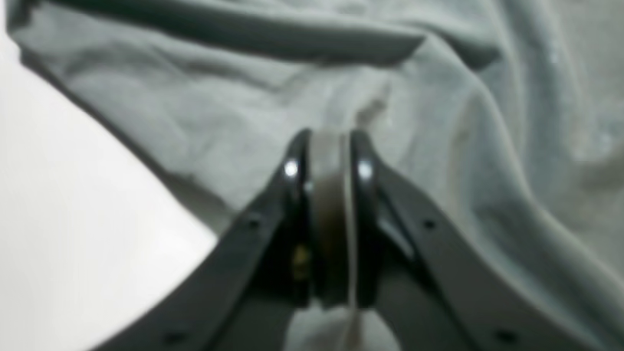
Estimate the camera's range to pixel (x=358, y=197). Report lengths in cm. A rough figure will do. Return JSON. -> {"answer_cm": 9}
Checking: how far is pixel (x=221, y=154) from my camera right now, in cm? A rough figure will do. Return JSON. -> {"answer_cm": 19}
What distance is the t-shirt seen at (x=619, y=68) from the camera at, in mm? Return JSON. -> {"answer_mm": 195}
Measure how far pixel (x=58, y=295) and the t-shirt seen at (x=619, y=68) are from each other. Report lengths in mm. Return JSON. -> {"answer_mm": 275}
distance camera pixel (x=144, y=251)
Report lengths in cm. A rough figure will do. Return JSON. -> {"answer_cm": 19}
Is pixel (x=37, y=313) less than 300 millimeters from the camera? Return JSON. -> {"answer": true}
